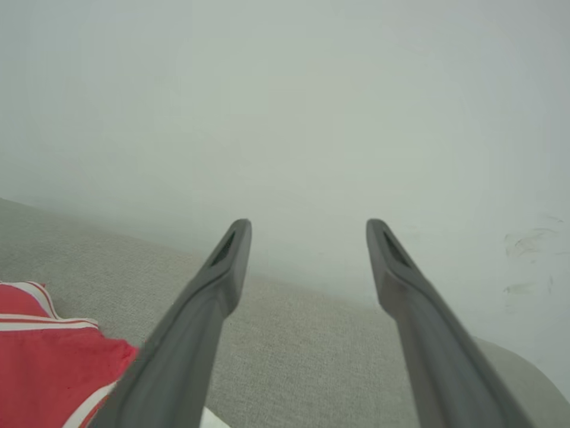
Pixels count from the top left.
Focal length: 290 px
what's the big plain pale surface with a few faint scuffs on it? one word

Wall

What's the depth to point 226,260, in millimetres? Reply in plain English.

92 millimetres or so.

Where along the depth axis is point 62,138, counting from the camera, in millimetres? Reply in plain English.

It's roughly 675 millimetres from the lens.

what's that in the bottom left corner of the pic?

It's a piece of red fabric with white stripes.

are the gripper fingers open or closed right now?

open, nothing held

